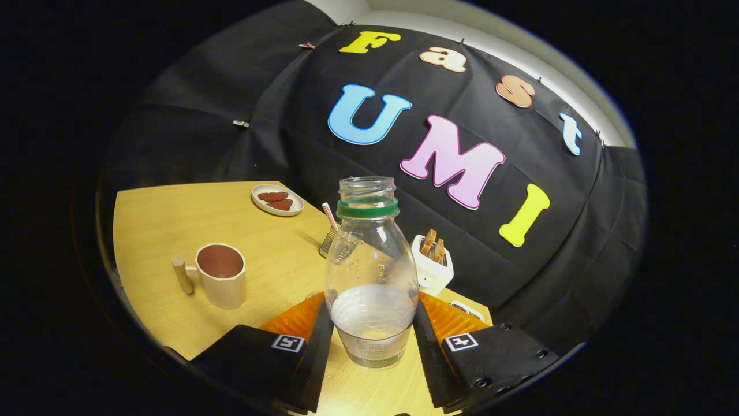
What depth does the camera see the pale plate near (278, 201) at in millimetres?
649
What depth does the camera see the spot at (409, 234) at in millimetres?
722
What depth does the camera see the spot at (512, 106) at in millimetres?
534
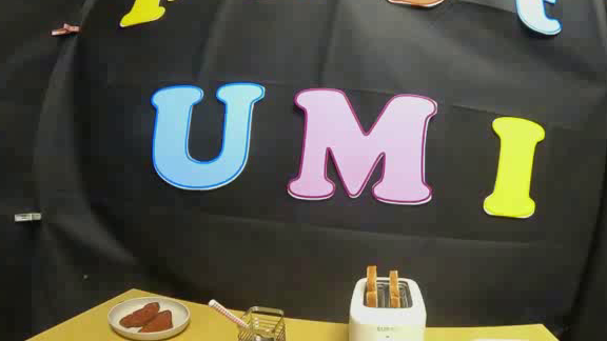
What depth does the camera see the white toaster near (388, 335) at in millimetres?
442
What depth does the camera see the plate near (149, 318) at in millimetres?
666
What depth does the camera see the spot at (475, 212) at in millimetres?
774
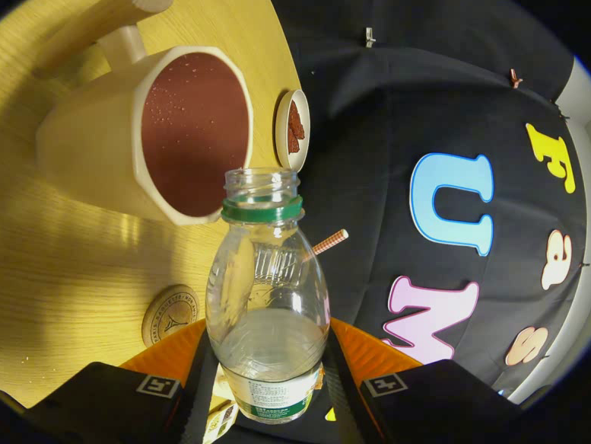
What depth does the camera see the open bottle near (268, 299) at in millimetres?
94
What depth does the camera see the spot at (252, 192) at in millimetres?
88
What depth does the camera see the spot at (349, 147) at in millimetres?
693
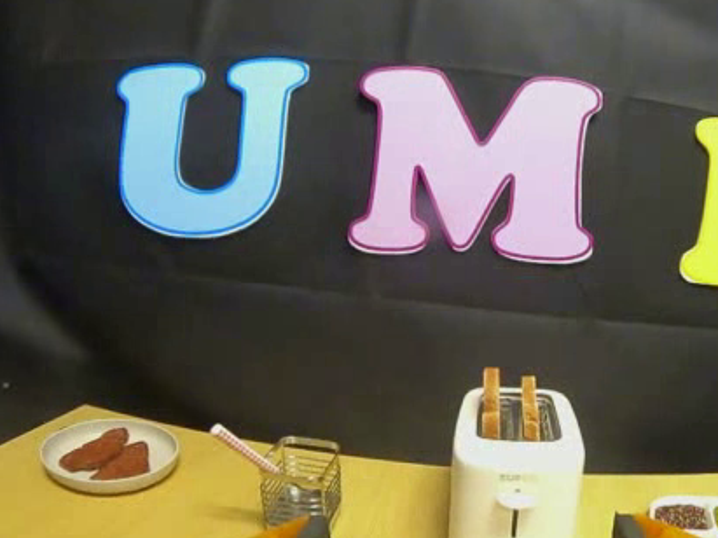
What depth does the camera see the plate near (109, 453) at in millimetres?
695
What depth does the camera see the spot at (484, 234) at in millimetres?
784
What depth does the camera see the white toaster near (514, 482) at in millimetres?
447
